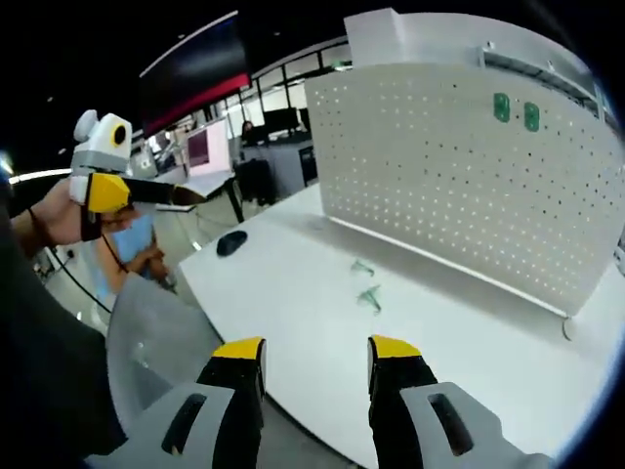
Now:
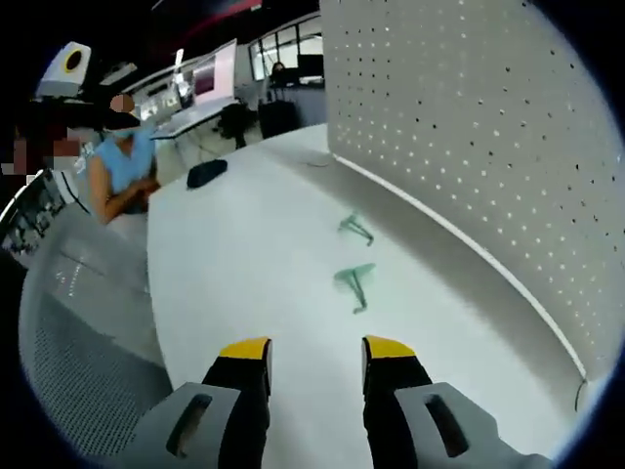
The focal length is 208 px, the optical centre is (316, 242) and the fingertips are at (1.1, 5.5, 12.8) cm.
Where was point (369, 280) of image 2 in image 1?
[379, 294]
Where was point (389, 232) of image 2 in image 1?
[388, 267]
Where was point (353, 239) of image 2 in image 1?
[362, 275]
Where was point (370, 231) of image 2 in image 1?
[372, 267]
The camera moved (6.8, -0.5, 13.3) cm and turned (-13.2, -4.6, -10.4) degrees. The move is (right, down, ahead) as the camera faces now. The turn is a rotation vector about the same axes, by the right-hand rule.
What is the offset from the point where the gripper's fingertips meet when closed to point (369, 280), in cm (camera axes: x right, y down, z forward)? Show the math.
In image 1: (379, 294)
Lens distortion: too large to triangulate
Depth: about 20.7 cm
Right of the camera: about 5.4 cm
Down from the camera: about 3.9 cm
From the fingertips = (right, down, depth) - fingertips = (5.4, 3.9, 20.7) - (1.1, 5.5, 12.8) = (4.3, -1.6, 7.9) cm
Between the fingers? no
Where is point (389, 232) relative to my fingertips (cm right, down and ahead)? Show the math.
In image 1: (388, 267)
Lens distortion: too large to triangulate
Depth: about 25.1 cm
Right of the camera: about 9.2 cm
Down from the camera: about -1.3 cm
From the fingertips = (right, down, depth) - fingertips = (9.2, -1.3, 25.1) - (1.1, 5.5, 12.8) = (8.1, -6.8, 12.3) cm
Between the fingers? no
